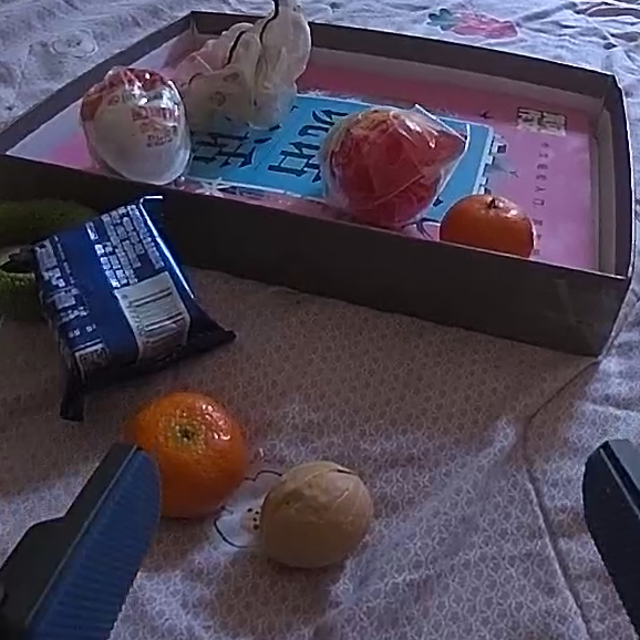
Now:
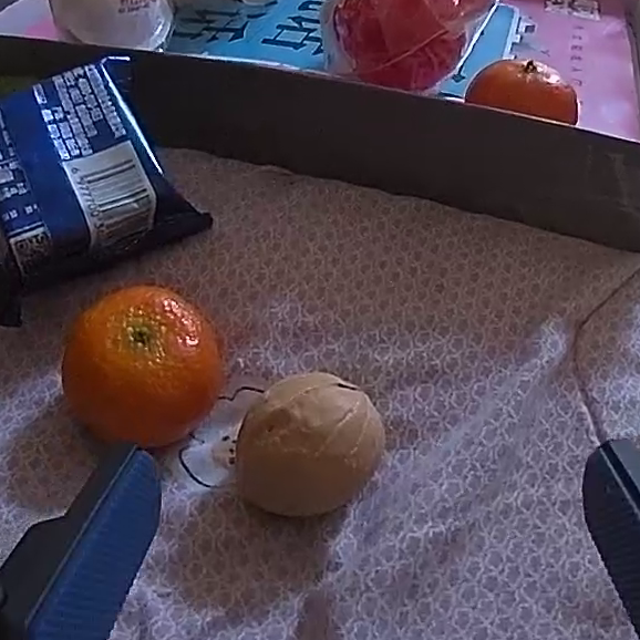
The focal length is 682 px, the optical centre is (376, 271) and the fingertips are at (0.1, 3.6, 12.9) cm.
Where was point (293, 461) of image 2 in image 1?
[305, 527]
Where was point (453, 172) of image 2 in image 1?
[429, 294]
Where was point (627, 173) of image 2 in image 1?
[570, 294]
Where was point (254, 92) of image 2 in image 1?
[265, 229]
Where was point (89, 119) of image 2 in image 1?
[133, 252]
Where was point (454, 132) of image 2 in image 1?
[429, 263]
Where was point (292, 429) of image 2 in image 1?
[304, 503]
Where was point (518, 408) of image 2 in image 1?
[475, 486]
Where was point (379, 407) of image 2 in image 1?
[369, 486]
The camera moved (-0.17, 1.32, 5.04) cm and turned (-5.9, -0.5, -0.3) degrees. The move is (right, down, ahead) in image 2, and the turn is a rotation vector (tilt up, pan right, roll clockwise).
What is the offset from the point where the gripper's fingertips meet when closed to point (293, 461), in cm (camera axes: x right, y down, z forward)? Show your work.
Same point in image 1: (305, 527)
Lens distortion: too large to triangulate
Depth by eye ≈ 13.6 cm
Right of the camera = (x - centre x) * depth / focal length = (293 - 376) * 13.6 / 682 = -1.7 cm
Down from the camera = (y - centre y) * depth / focal length = (461 - 271) * 13.6 / 682 = 3.8 cm
From the fingertips = (right, down, depth) - fingertips = (-1.7, 3.8, 13.6) - (0.1, 3.6, 12.9) = (-1.8, 0.2, 0.7) cm
Between the fingers? maybe
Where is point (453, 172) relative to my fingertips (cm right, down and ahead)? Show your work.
Same point in image 1: (429, 294)
Lens distortion: small
Without the rotation = (429, 294) rotated by (5.9, 0.5, 0.3) degrees = (435, 224)
Parallax in y = 224 - 172 = 52 px
Pixels from centre = 224 - 271 = -47 px
Depth = (focal length * move down - pixels from centre * move ahead) / parallax = (682 * 1.32 - (-47) * 5.04) / 52 = (900.24 - (-236.88)) / 52 = 1137.12 / 52 = 21.9 cm
Right of the camera = (x - centre x) * depth / focal length = (453 - 376) * 21.9 / 682 = 2.5 cm
Down from the camera = (y - centre y) * depth / focal length = (172 - 271) * 21.9 / 682 = -3.2 cm
From the fingertips = (right, down, depth) - fingertips = (2.5, -3.2, 21.9) - (0.1, 3.6, 12.9) = (2.4, -6.8, 9.0) cm
Between the fingers? no
